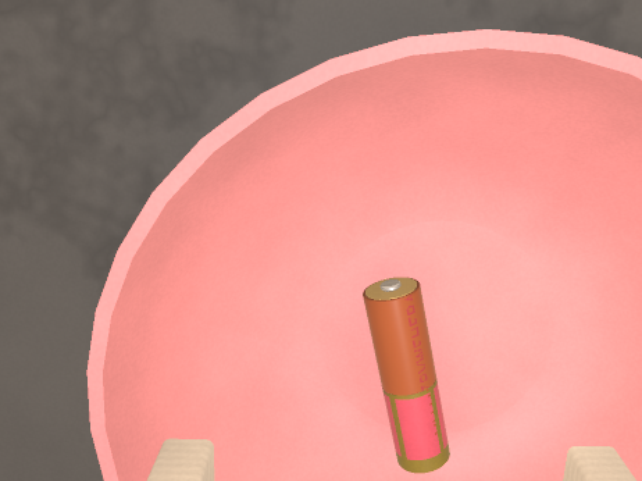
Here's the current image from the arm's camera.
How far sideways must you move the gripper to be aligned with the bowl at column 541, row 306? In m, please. Right by 0.04 m
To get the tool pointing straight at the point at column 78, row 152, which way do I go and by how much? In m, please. Left by 0.07 m; up by 0.06 m
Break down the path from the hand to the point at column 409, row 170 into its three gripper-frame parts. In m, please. Right by 0.01 m; up by 0.06 m; forward by 0.03 m
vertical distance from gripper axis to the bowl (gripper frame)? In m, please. Up by 0.02 m
